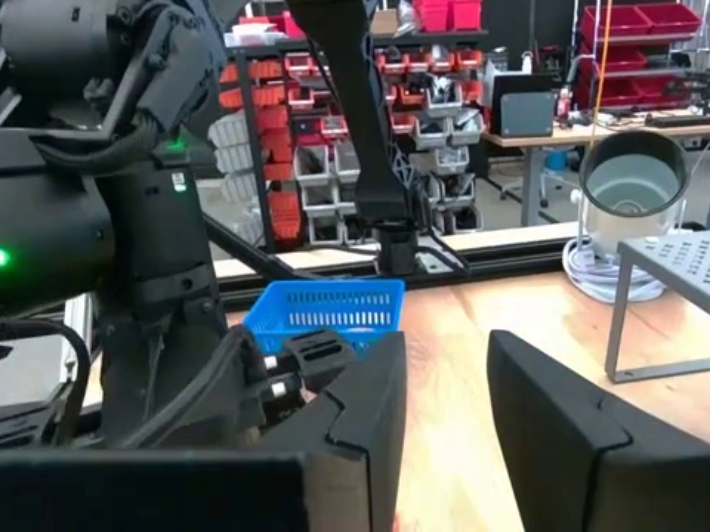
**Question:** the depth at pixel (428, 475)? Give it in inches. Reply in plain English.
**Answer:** From where the picture was taken, pixel (428, 475) is about 13.7 inches away.

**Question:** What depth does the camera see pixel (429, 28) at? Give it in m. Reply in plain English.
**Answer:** Relative to the camera, pixel (429, 28) sits at a depth of 2.014 metres.

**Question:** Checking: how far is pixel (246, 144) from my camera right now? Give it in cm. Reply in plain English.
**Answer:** The camera sees pixel (246, 144) at a depth of 258.2 centimetres.

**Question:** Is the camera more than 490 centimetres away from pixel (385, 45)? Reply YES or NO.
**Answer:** NO.

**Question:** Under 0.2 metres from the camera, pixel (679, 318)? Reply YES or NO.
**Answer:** NO.

